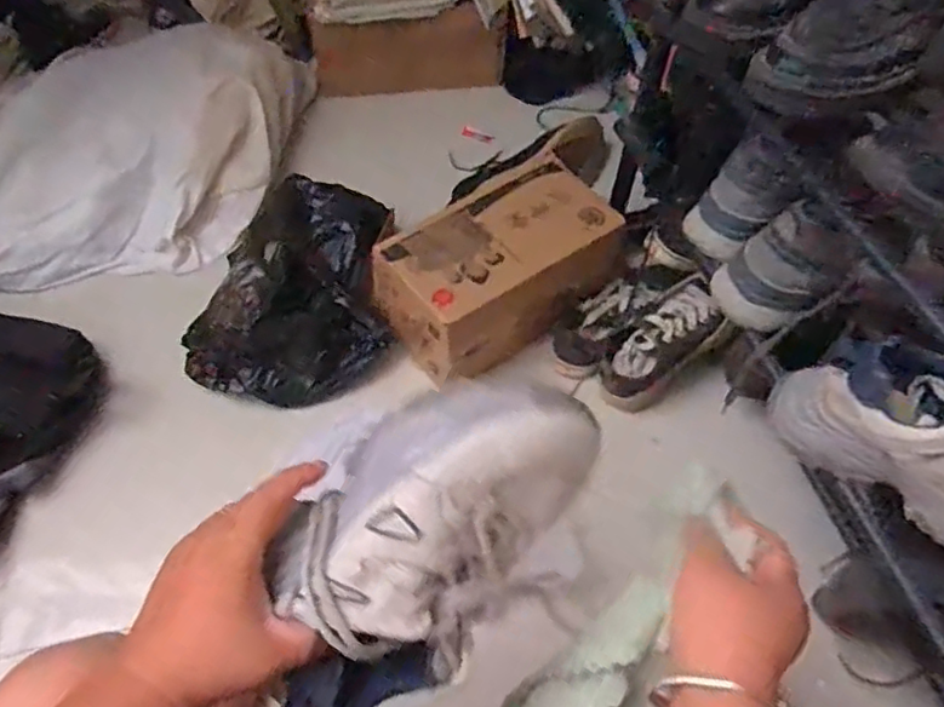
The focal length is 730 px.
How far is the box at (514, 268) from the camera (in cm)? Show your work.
Endpoints: (397, 337), (618, 212)
Actual span ~ 34.9 cm
Apparent span = sqrt((618 - 397)**2 + (337 - 212)**2) = 254 px
Depth = focal length * actual span / apparent span = 730 * 34.9 / 254 = 100.3 cm
